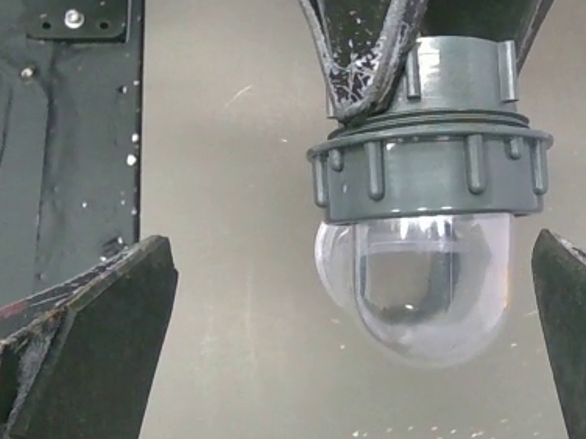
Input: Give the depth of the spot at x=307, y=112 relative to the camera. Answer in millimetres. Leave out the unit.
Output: 464
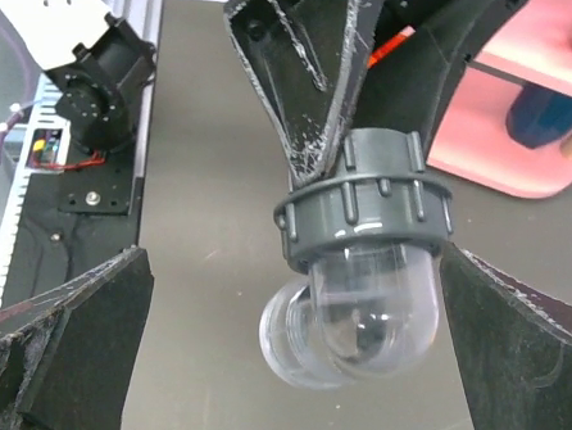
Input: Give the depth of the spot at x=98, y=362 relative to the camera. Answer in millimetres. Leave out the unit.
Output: 112
